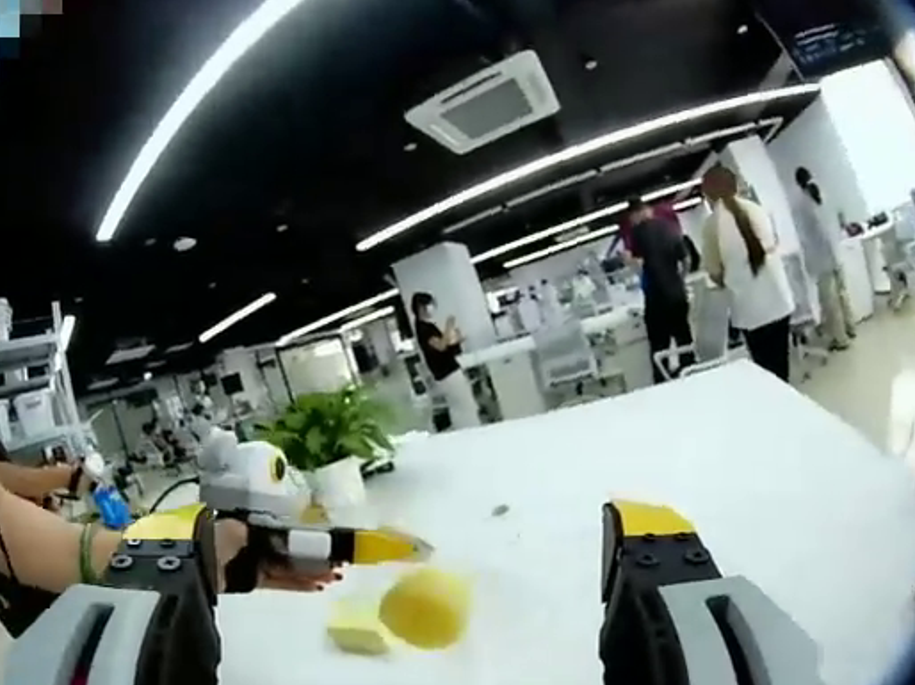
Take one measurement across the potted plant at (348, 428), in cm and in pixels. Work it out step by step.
Real size ~ 26.4 cm
Opposite edges: (302, 471), (377, 402)
Apparent size = sqrt((377 - 302)**2 + (471 - 402)**2) = 102 px
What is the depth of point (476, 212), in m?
5.149
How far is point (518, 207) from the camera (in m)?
5.287
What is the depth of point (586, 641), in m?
0.270
